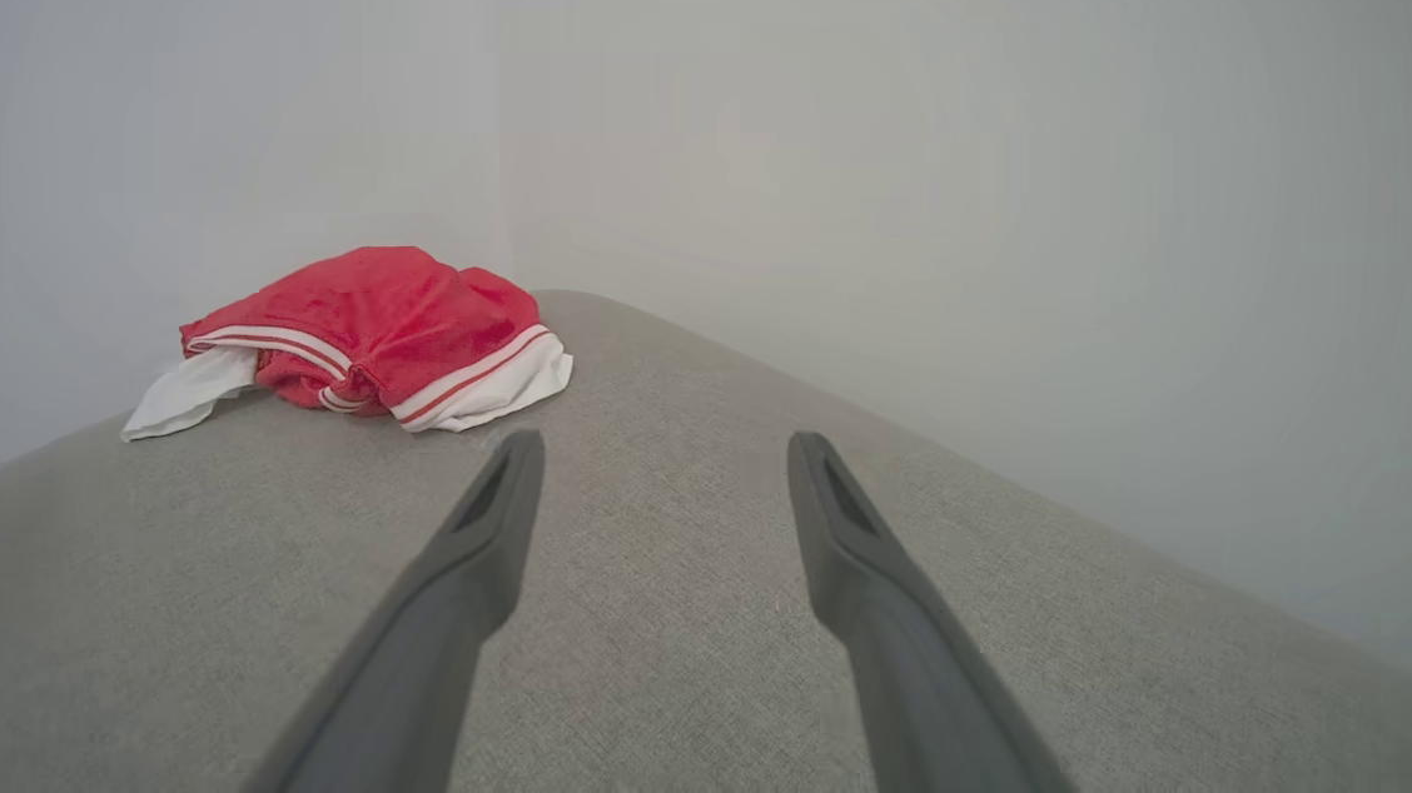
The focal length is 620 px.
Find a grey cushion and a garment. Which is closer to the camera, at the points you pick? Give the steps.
Grey cushion: pixel (139, 584), depth ≈ 27.3 cm
Garment: pixel (384, 334), depth ≈ 36.2 cm
Comparison: 27.3 < 36.2
Closer to the camera: grey cushion
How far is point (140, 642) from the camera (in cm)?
24.8
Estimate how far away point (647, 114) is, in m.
0.649
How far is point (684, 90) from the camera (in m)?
0.603
